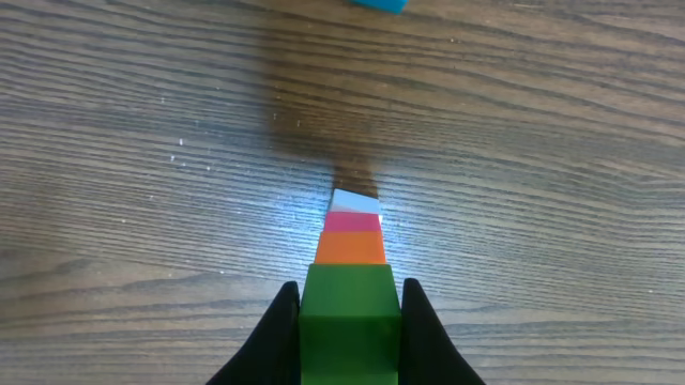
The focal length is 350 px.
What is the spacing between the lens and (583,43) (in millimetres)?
173

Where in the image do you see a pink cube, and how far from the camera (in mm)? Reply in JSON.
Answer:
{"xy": [352, 222], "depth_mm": 160}

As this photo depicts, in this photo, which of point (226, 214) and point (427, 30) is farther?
point (226, 214)

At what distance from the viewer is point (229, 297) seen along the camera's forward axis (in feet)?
0.719

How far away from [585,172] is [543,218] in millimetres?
33

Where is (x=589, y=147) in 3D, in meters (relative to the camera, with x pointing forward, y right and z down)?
(0.187, 0.134, -0.026)

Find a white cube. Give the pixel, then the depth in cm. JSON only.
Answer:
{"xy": [355, 201], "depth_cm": 18.8}

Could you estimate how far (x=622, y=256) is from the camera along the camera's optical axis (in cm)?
20.5

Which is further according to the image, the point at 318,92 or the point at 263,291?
the point at 263,291

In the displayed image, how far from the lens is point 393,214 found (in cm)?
20.1

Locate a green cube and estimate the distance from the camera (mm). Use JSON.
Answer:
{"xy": [349, 289], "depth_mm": 93}

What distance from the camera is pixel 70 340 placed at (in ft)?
0.761

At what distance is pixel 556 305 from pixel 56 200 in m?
0.306

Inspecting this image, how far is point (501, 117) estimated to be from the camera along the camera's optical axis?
183 millimetres

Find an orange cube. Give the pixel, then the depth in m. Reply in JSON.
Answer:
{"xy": [350, 248], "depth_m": 0.132}

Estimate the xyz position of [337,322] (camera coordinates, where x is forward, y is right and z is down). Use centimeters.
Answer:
(8.2, -0.1, 3.0)

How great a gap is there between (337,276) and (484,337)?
6.68 inches

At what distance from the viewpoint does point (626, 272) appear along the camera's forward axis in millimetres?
208

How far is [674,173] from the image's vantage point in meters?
0.191

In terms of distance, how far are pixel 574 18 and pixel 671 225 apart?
0.131 meters

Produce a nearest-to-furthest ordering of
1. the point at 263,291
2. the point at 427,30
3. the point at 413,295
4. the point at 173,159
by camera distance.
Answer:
the point at 413,295
the point at 427,30
the point at 173,159
the point at 263,291
